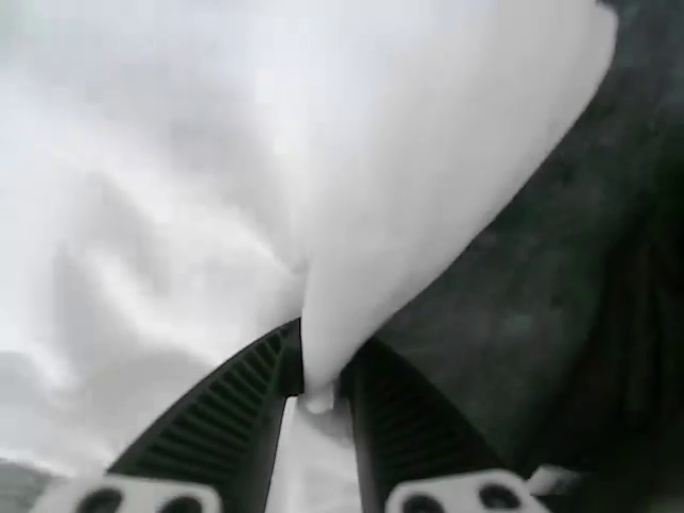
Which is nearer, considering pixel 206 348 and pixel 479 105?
pixel 479 105

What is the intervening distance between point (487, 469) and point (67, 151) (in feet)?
0.352

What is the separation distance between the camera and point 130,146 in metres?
0.107

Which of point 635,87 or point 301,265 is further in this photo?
point 301,265

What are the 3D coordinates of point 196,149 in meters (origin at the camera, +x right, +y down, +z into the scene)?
(-0.034, -0.024, 0.107)

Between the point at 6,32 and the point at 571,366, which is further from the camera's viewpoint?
the point at 571,366

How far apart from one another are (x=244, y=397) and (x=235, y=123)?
2.25 inches

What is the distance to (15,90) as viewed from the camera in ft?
0.327

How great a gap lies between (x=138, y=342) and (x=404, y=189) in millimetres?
84

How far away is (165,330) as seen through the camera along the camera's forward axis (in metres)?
0.130

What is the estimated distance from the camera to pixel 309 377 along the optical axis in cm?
12.1

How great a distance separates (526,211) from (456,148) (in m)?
0.022

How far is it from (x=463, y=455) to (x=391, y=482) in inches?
0.56

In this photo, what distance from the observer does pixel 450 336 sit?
5.00 inches

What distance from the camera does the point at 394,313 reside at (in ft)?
0.393

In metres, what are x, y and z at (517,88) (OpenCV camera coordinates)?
(0.032, -0.032, 0.092)

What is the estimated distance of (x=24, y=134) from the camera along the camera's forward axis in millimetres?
105

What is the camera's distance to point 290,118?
0.101 metres

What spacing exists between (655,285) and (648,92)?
0.040 meters

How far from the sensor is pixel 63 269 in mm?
122

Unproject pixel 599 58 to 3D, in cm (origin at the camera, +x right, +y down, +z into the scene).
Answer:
(4.5, -3.7, 8.9)
